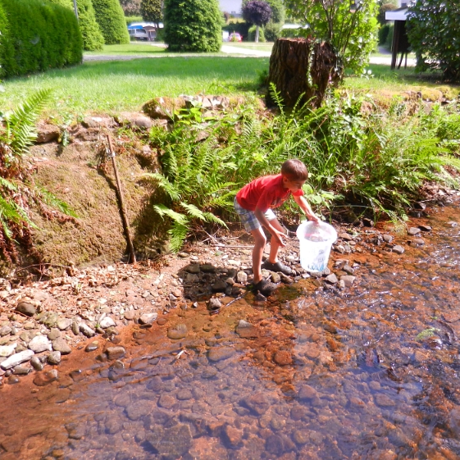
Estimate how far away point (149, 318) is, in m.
3.561
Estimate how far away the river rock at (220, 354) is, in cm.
323.0
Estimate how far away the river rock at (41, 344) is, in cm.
317.2
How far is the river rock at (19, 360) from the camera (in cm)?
303.9
